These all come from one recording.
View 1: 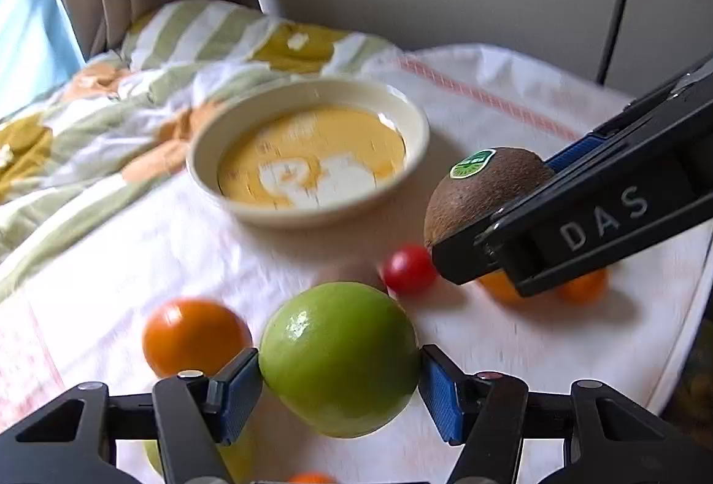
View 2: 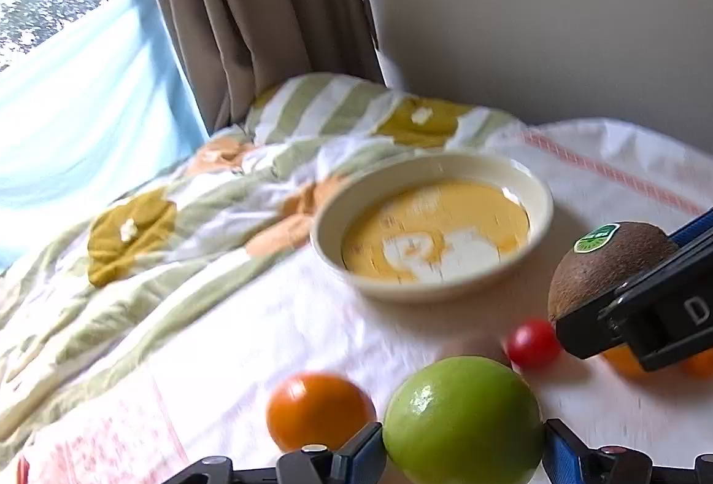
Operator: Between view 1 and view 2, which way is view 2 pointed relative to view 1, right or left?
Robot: left
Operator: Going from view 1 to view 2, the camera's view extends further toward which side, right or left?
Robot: left
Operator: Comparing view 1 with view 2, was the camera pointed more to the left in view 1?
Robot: no
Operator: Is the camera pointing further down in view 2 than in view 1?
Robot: no
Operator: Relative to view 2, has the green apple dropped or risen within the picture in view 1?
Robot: risen
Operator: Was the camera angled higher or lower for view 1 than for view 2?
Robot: lower
